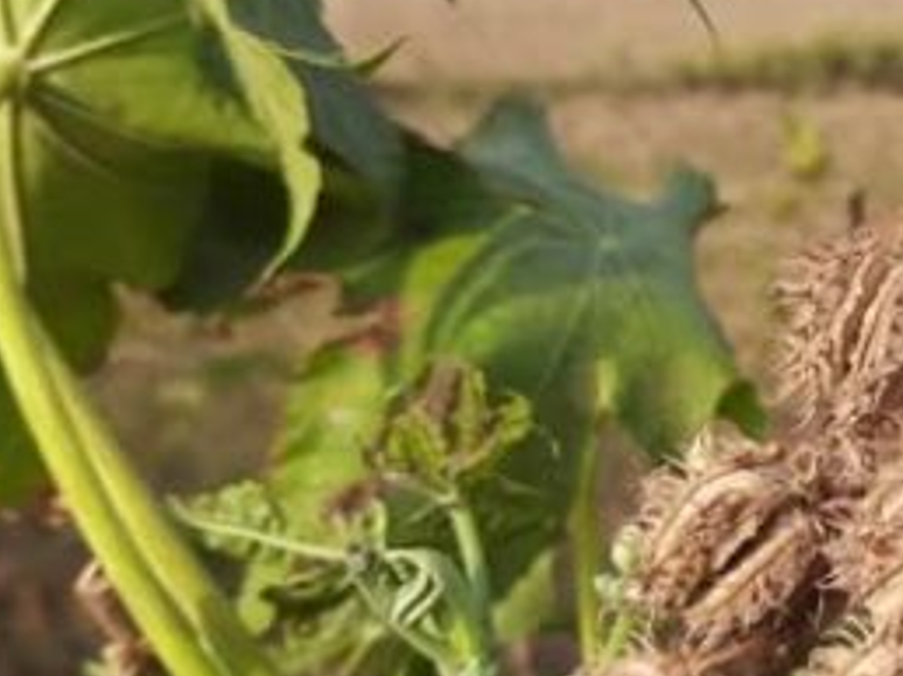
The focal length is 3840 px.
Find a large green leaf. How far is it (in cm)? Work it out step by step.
Position in the image: (530, 323)
Endpoints: (281, 460), (712, 208)
Span in pixels = sqrt((712 - 281)^2 + (460 - 208)^2) = 499 px
Real span ≈ 7.3 cm
Depth = focal length * real span / span in pixels = 3840 * 7.3 / 499 = 56.2 cm
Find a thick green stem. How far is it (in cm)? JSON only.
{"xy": [99, 460], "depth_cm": 49.0}
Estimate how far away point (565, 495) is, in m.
0.53
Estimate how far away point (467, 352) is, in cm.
55.3
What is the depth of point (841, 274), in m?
0.40
